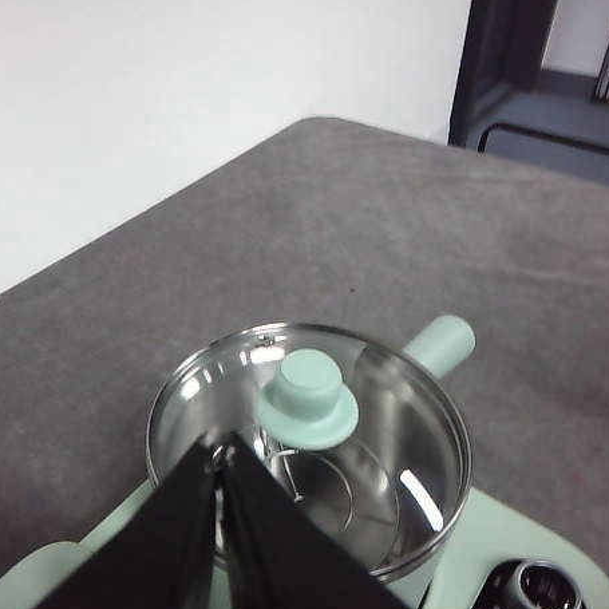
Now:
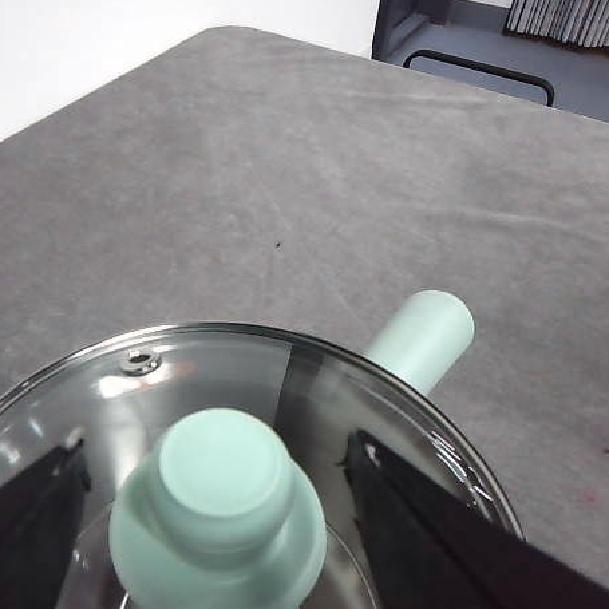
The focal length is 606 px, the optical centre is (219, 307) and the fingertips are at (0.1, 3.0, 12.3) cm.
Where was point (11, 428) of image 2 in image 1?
[208, 364]
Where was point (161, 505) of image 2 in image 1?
[281, 386]
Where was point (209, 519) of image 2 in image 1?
[303, 388]
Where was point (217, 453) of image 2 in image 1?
[308, 365]
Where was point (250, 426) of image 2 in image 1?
[323, 357]
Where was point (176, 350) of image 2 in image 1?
[283, 342]
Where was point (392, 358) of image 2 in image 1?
[415, 354]
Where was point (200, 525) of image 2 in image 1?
[298, 391]
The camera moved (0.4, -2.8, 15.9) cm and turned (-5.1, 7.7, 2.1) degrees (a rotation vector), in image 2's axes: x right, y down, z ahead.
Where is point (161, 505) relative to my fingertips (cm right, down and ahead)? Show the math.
Match in image 1: (281, 386)
Lens distortion: small
Without the rotation = (281, 386) rotated by (5.1, -7.7, -2.1) degrees = (201, 331)
Shift in y = 331 − 505 = -174 px
Pixels from centre = 331 − 307 = 24 px
Depth = (focal length × move down − pixels from centre × move ahead) ÷ shift = (606 × (-2.8) − 24 × 15.9) ÷ (-174) = (-1696.8 − 381.6) ÷ (-174) = -2078.4 ÷ (-174) = 11.9 cm
Right of the camera = (x − centre x) × depth ÷ focal length = (161 − 219) × 11.9 ÷ 606 = -1.1 cm
Down from the camera = (y − centre y) × depth ÷ focal length = (505 − 307) × 11.9 ÷ 606 = 3.9 cm
Offset = (right, down, depth) − fingertips = (-1.1, 3.9, 11.9) − (0.1, 3.0, 12.3) = (-1.2, 0.9, -0.4) cm
Is that point where the fingertips would close? yes
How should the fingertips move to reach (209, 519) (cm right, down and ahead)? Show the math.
Match in image 1: (303, 388)
Lens distortion: small
Without the rotation = (303, 388) rotated by (5.1, -7.7, -2.1) degrees = (223, 331)
Shift in y = 331 − 519 = -188 px
Pixels from centre = 331 − 307 = 24 px
Depth = (focal length × move down − pixels from centre × move ahead) ÷ shift = (606 × (-2.8) − 24 × 15.9) ÷ (-188) = (-1696.8 − 381.6) ÷ (-188) = -2078.4 ÷ (-188) = 11.1 cm
Right of the camera = (x − centre x) × depth ÷ focal length = (209 − 219) × 11.1 ÷ 606 = -0.2 cm
Down from the camera = (y − centre y) × depth ÷ focal length = (519 − 307) × 11.1 ÷ 606 = 3.9 cm
Offset = (right, down, depth) − fingertips = (-0.2, 3.9, 11.1) − (0.1, 3.0, 12.3) = (-0.3, 0.9, -1.2) cm
Is that point where the fingertips would close? yes
